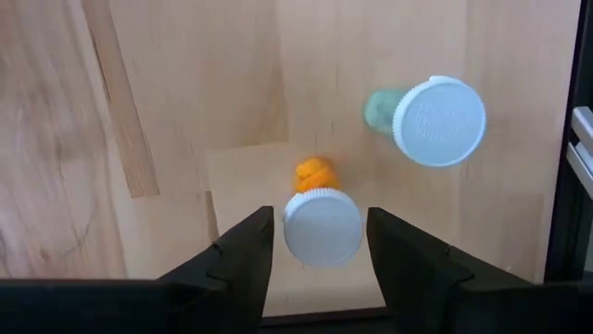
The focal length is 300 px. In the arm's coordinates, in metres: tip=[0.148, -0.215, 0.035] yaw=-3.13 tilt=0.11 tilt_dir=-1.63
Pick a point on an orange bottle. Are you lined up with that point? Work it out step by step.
Orange bottle: at (315, 176)
Spot straight below the gripper: (326, 221)
Error right in the image ≈ -0.001 m
Error up in the image ≈ 0.005 m
Image right, in the arm's axes = (cos(yaw), sin(yaw)) = (cos(-3.13), sin(-3.13)) = (-1.000, -0.012)
Image up, in the arm's axes = (-sin(yaw), cos(yaw)) = (0.012, -1.000)
Move = error right × image right + error up × image up = -0.001 × (-1.000, -0.012) + 0.005 × (0.012, -1.000) = (0.001, -0.005) m
New position = tip + move = (0.148, -0.215) + (0.001, -0.005) = (0.149, -0.220) m
Distance to move = √(0.001² + (-0.005)²) = 0.005 m
Lined up (within 0.02 m)? 0.005 < 0.02, so yes
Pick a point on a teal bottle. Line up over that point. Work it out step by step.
Teal bottle: at (426, 121)
Spot straight below the gripper: (326, 221)
Error right in the image ≈ 0.030 m
Error up in the image ≈ 0.037 m
Image right, in the arm's axes = (cos(yaw), sin(yaw)) = (cos(-3.13), sin(-3.13)) = (-1.000, -0.012)
Image up, in the arm's axes = (-sin(yaw), cos(yaw)) = (0.012, -1.000)
Move = error right × image right + error up × image up = 0.030 × (-1.000, -0.012) + 0.037 × (0.012, -1.000) = (-0.030, -0.037) m
New position = tip + move = (0.148, -0.215) + (-0.030, -0.037) = (0.118, -0.252) m
Distance to move = √((-0.030)² + (-0.037)²) = 0.048 m
Already lined up (within 0.02 m)? 0.048 ≥ 0.02, so no
